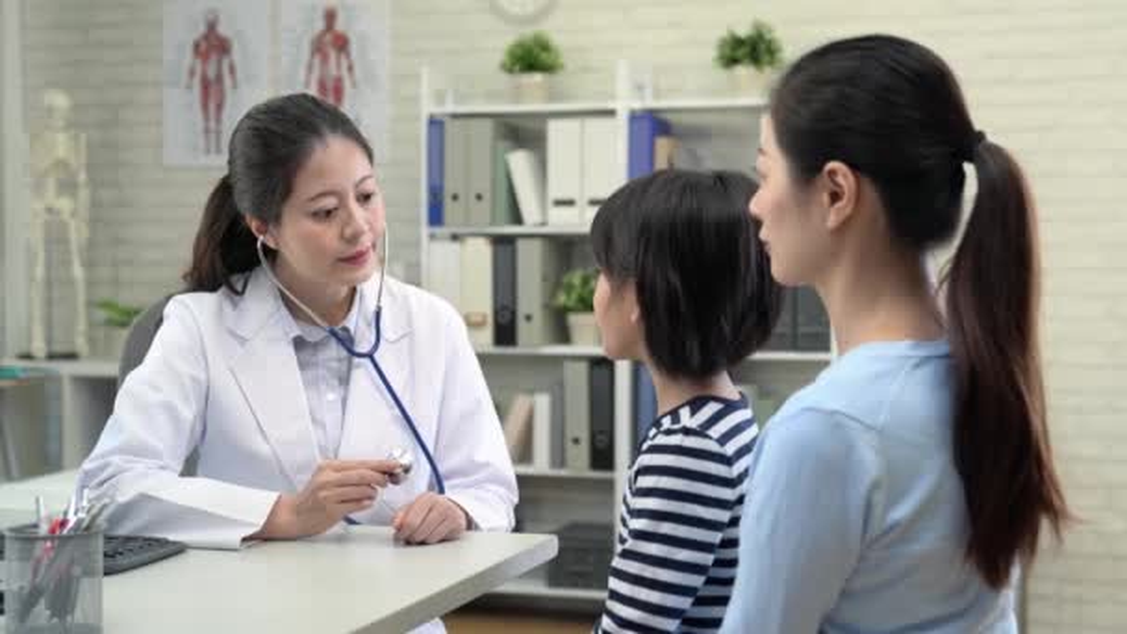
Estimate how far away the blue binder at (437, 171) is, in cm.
450.8
